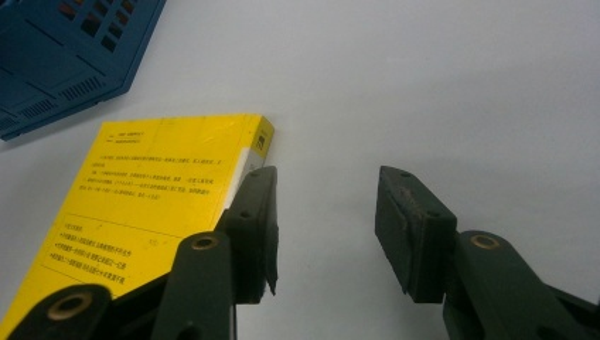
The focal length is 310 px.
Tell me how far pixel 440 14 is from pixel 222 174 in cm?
13.6

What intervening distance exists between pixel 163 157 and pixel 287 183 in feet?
0.258

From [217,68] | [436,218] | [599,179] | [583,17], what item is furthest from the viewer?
[217,68]

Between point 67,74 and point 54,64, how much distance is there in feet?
0.038

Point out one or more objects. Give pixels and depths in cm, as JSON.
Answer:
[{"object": "yellow book", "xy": [149, 191], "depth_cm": 17.0}]

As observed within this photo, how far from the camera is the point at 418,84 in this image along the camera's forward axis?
143 millimetres

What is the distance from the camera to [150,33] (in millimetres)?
313

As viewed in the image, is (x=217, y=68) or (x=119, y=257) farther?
(x=217, y=68)

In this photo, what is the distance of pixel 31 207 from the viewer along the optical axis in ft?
0.901

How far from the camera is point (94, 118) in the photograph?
0.962 feet

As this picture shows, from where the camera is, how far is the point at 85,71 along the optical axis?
0.265 meters

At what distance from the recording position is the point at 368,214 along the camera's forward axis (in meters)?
0.128

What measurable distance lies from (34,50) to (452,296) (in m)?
0.333

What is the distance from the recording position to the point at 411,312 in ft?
0.348

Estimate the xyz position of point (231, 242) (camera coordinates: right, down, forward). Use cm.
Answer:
(-1.6, 1.6, 7.1)

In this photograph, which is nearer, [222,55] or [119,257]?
[119,257]

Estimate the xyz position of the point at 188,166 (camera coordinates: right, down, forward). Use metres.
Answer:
(-0.059, -0.003, 0.166)

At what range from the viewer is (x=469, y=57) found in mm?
137
